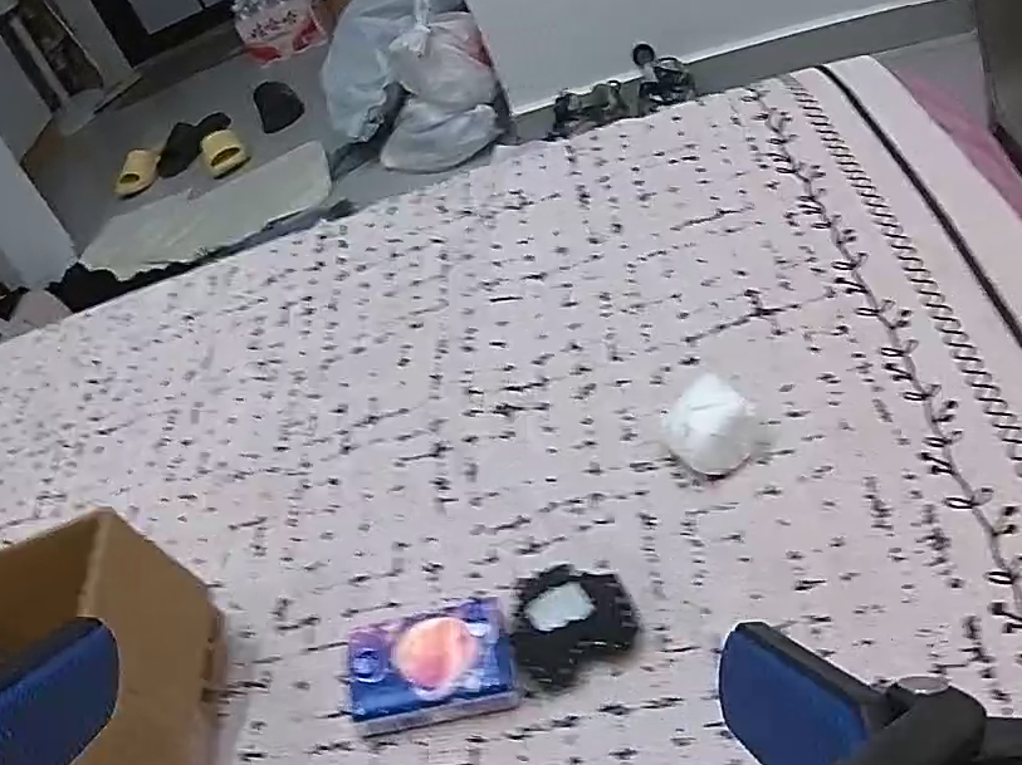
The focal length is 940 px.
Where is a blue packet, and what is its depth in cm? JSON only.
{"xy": [433, 663], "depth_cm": 39.6}
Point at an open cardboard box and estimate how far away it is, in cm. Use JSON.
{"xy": [136, 578], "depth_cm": 40.5}
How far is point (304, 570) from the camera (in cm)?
50.1
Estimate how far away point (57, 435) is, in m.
0.72
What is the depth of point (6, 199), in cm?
198.4
